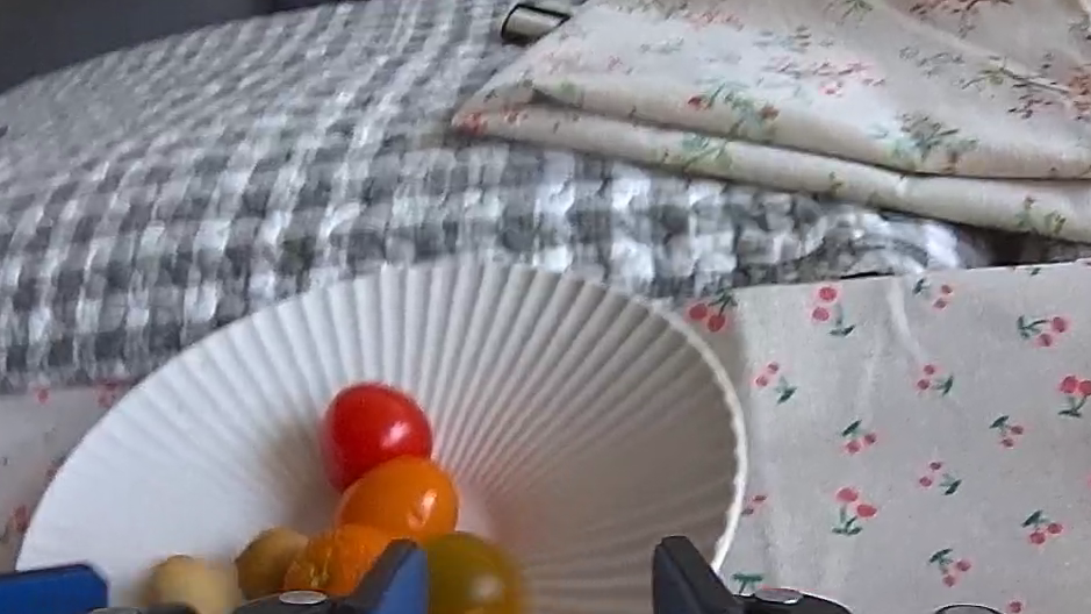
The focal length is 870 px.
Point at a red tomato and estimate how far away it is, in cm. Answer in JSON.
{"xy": [374, 426], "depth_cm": 26.4}
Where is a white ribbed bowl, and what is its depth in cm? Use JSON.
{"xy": [587, 426], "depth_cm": 26.5}
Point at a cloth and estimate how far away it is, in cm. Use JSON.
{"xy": [942, 73], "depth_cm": 38.2}
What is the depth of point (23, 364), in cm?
37.5
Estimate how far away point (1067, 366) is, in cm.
25.7
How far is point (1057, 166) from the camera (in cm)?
30.2
